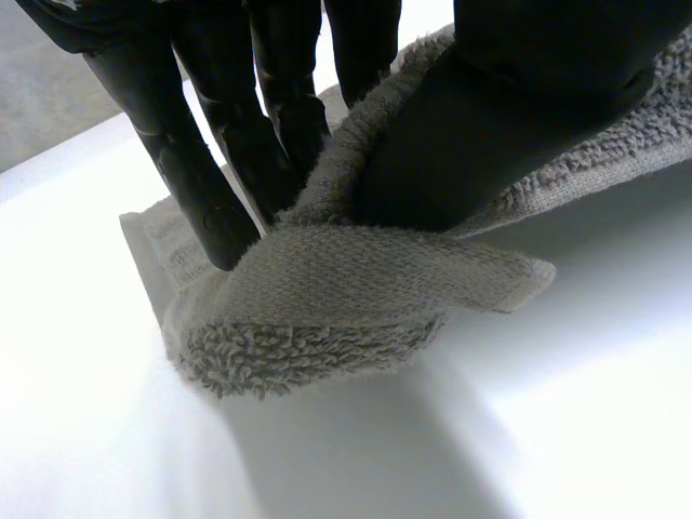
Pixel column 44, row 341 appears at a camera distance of 33.5 cm.
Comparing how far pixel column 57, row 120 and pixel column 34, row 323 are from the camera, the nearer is pixel column 34, row 323.
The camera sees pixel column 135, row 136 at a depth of 56.5 cm.
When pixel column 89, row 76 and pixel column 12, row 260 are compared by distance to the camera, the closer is pixel column 12, row 260.
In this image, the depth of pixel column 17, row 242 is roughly 44.9 cm.
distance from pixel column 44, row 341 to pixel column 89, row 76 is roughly 45.6 cm
